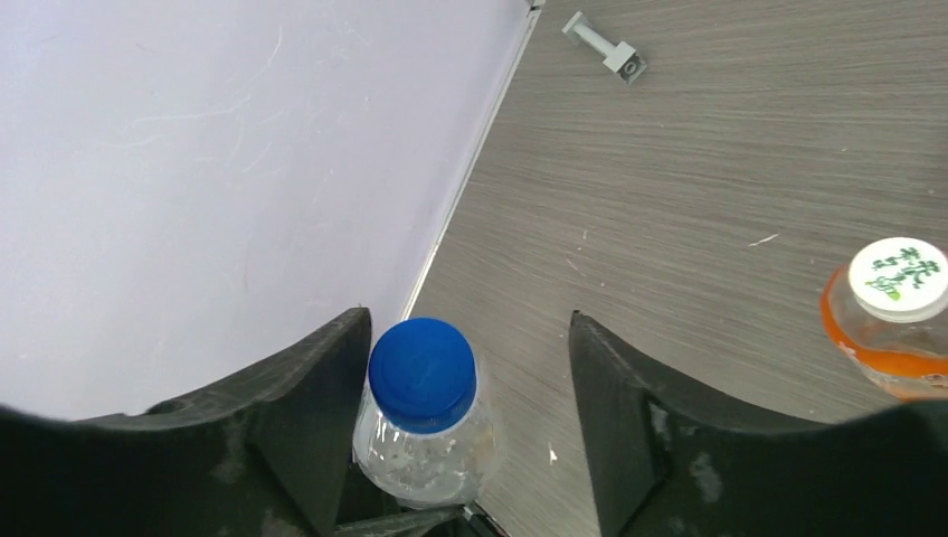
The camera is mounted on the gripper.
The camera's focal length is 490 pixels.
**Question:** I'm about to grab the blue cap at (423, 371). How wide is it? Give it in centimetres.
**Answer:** Looks like 2.8 cm.

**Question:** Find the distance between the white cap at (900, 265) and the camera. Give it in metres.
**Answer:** Close to 0.180 m.

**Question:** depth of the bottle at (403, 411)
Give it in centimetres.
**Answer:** 12.2 cm, roughly.

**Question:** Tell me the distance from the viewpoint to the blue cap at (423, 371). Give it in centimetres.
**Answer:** I'd estimate 12.6 cm.

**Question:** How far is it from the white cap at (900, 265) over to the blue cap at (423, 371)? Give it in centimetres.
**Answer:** I get 18.4 cm.

